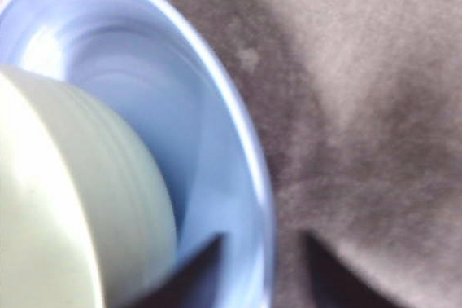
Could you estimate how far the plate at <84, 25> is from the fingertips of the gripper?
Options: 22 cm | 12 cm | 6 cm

12 cm

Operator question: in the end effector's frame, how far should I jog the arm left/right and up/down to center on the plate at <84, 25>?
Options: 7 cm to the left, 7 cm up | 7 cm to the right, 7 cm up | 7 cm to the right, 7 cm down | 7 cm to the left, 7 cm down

7 cm to the left, 7 cm up

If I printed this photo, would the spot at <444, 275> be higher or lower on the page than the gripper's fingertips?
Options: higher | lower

lower

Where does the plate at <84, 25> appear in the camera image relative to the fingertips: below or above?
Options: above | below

above

